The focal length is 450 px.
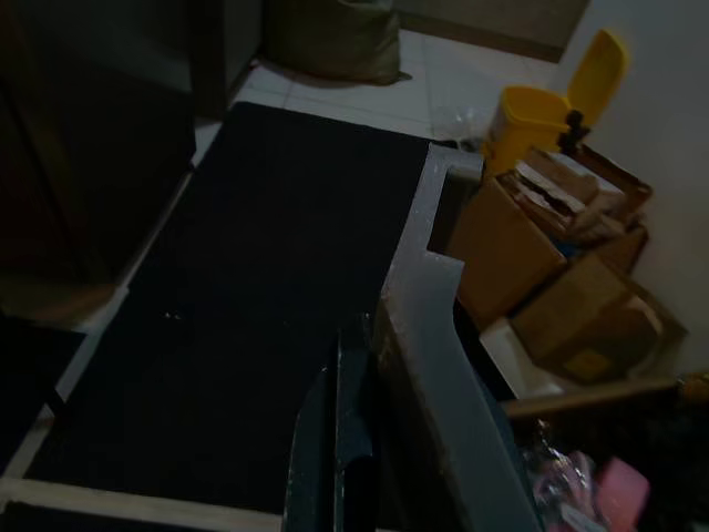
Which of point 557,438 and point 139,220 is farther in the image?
point 139,220

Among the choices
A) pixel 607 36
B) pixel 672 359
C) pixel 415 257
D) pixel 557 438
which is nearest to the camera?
pixel 415 257

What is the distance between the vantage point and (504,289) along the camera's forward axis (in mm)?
919

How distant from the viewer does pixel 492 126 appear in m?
1.392

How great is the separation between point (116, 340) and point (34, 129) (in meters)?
0.418

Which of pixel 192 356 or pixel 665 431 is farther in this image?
pixel 192 356

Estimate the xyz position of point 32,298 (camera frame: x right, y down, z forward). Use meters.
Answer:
(-0.655, 0.077, 0.917)

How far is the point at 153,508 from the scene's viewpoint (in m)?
0.710

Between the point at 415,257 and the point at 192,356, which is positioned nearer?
the point at 415,257

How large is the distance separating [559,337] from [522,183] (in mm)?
321

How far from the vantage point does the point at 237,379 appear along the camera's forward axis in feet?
2.864

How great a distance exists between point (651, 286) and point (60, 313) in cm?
120.1

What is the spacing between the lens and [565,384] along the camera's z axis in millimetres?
836

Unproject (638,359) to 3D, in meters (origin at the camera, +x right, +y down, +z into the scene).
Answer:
(0.500, 0.174, 0.798)

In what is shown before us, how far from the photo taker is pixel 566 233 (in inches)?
33.78

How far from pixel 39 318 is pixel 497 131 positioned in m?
1.237

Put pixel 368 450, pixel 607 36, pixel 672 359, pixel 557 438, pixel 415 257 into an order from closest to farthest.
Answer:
pixel 368 450, pixel 415 257, pixel 557 438, pixel 672 359, pixel 607 36

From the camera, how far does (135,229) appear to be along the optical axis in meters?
0.985

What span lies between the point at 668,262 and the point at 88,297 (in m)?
1.182

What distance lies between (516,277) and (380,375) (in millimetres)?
879

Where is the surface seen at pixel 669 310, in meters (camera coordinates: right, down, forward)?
(0.608, 0.097, 0.875)

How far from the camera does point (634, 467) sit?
1.896ft

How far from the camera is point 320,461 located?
0.219 ft
